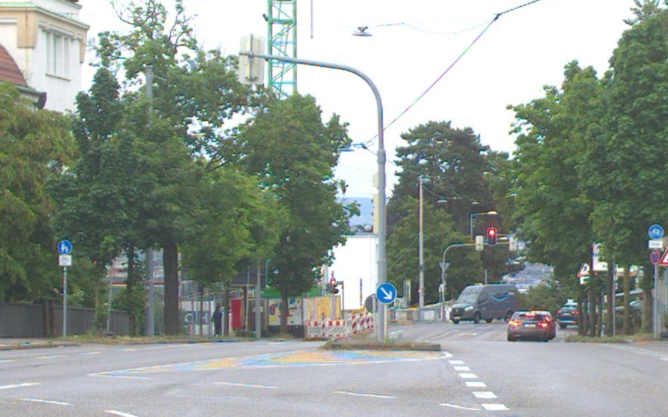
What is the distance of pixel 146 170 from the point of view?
7856 cm

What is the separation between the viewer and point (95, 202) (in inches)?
3064

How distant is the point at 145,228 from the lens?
7822 cm

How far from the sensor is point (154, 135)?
257 feet

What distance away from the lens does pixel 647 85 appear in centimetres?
7624
